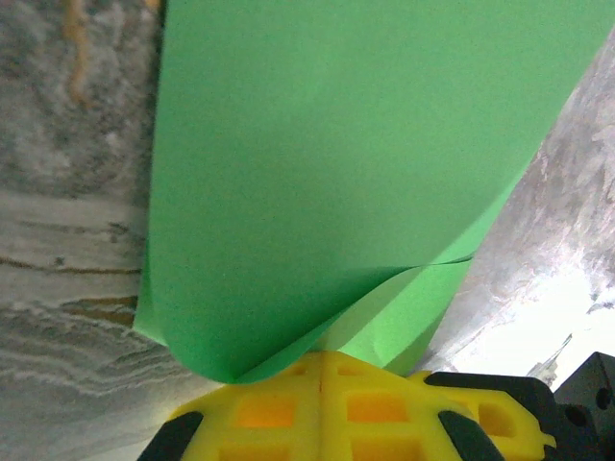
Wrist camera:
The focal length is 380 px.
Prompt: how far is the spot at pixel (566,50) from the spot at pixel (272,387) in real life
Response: 10.4 centimeters

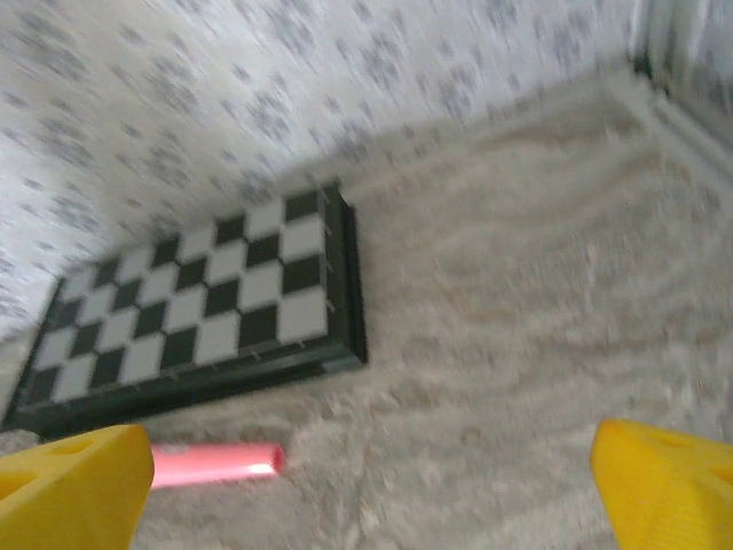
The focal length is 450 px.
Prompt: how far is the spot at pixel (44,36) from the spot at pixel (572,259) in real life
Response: 43.6 centimeters

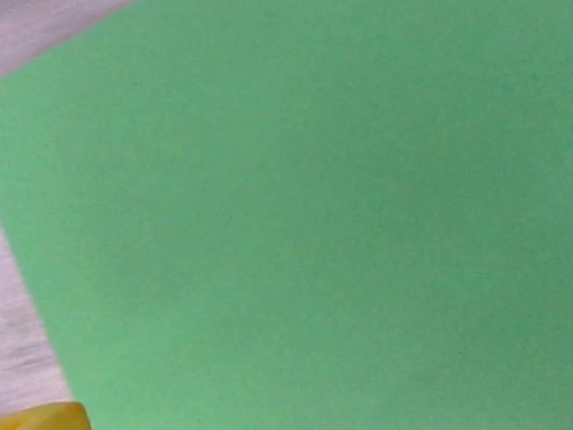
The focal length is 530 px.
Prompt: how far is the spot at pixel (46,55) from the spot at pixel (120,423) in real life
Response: 8.5 centimeters

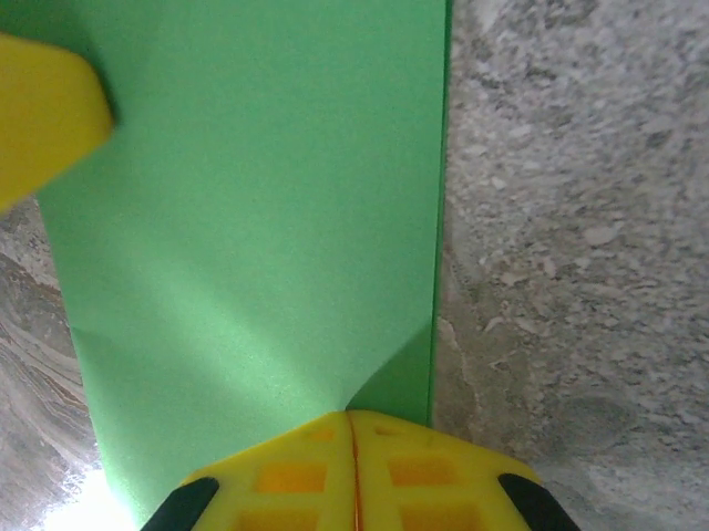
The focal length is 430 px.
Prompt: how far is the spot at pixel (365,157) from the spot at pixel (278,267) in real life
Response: 2.7 centimeters

